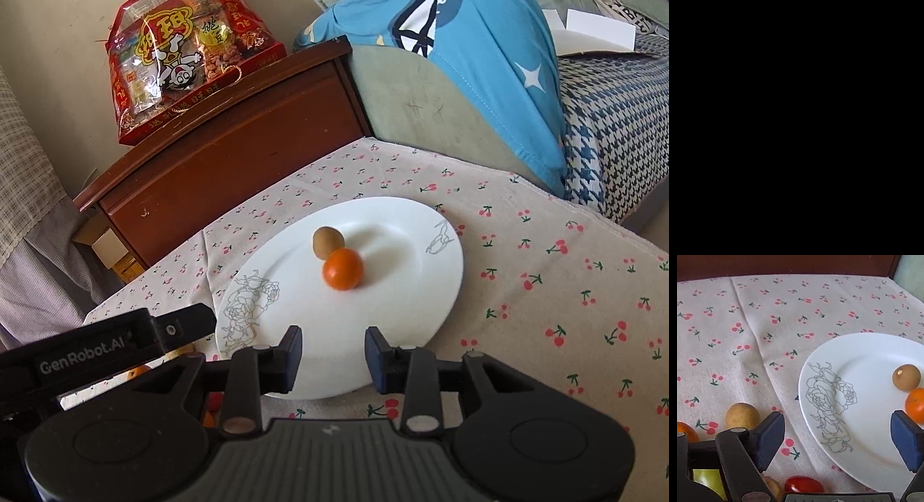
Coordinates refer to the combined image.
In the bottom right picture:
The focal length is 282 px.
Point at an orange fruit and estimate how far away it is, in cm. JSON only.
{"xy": [922, 406], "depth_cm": 23.6}
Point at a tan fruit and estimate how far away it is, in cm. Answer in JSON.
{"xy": [742, 416], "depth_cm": 18.8}
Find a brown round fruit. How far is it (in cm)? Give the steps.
Position in the image: (906, 376)
Edge pixels: (893, 384), (919, 371)
Size in pixels = √((919 - 893)² + (384 - 371)²) = 29 px
True size ≈ 3.0 cm
Depth = focal length · true size / size in pixels = 282 · 3.0 / 29 = 29.2 cm
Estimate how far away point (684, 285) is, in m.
0.326
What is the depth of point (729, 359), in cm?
25.0
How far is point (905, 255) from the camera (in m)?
0.505
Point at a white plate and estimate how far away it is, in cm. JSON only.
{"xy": [875, 352], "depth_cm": 31.3}
